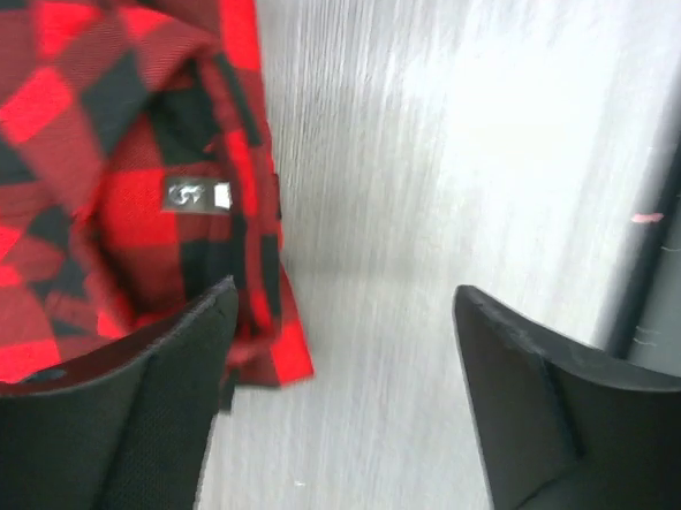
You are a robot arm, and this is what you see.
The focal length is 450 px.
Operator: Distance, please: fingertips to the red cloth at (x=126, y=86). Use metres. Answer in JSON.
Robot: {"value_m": 0.128}
